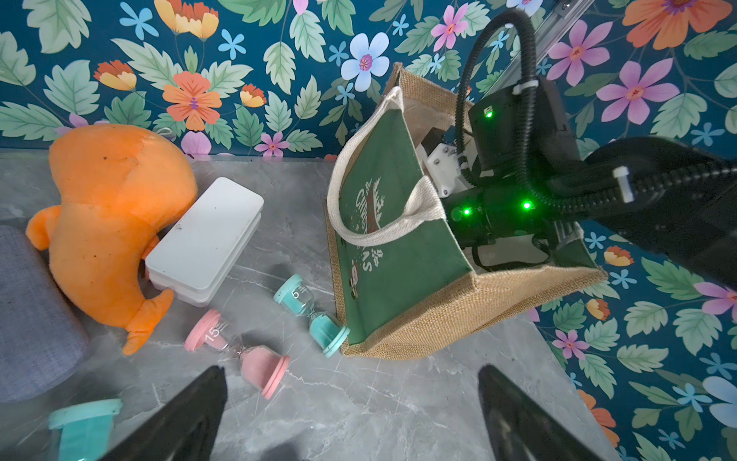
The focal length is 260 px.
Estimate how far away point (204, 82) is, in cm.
34.6
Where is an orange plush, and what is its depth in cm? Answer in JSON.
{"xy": [115, 223], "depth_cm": 25.1}
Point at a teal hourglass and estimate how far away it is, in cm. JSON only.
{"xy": [311, 315], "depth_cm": 33.4}
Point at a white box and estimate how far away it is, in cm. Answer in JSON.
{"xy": [207, 235], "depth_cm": 29.5}
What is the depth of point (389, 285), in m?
0.274
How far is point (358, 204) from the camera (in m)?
0.347
